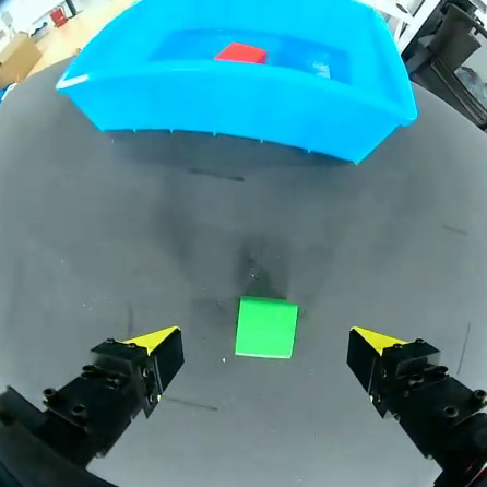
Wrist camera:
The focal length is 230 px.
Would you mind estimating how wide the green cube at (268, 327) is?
3 centimetres.
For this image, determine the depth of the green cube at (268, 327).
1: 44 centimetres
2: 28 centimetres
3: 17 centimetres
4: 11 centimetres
4
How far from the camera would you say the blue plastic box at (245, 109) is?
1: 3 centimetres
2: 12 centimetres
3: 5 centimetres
2
